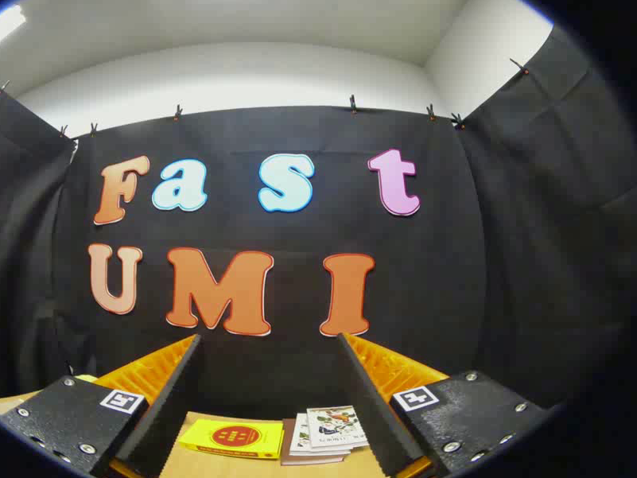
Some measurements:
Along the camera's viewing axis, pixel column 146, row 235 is 82.4 centimeters out.
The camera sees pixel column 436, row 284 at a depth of 80.0 centimeters.
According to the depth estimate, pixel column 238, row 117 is 95.6 centimeters from the camera.
